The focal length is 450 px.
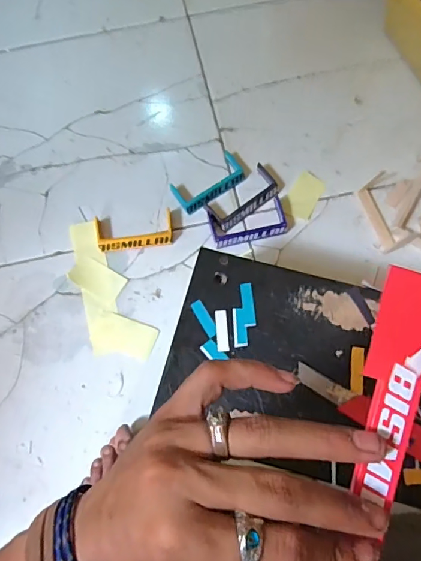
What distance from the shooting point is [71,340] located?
61.2cm

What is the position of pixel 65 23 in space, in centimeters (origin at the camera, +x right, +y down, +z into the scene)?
(-25.0, -44.3, 77.5)

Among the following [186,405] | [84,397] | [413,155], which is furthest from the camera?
[413,155]

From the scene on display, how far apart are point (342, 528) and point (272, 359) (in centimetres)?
27.5

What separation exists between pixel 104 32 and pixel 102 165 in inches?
10.11

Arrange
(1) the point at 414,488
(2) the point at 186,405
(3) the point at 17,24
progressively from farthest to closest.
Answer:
1. (3) the point at 17,24
2. (1) the point at 414,488
3. (2) the point at 186,405

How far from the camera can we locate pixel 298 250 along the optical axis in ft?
2.112

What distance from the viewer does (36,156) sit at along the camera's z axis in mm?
703

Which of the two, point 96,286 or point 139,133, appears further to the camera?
point 139,133

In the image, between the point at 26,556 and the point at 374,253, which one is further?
the point at 374,253

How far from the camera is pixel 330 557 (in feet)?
0.630

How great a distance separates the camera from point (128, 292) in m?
0.631

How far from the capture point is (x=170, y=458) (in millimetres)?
193

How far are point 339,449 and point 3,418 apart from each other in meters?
0.506

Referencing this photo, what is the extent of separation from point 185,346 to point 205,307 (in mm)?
46

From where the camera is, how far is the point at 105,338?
609 millimetres

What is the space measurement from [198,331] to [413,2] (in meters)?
0.561

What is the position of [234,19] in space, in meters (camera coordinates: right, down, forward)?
(0.041, -0.455, 0.785)

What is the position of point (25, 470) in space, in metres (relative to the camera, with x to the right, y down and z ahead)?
(-0.226, 0.232, 0.551)

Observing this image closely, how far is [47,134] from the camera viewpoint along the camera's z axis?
0.711 metres

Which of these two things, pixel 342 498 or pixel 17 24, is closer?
pixel 342 498

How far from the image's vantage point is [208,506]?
183mm

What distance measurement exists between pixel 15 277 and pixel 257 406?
0.397m
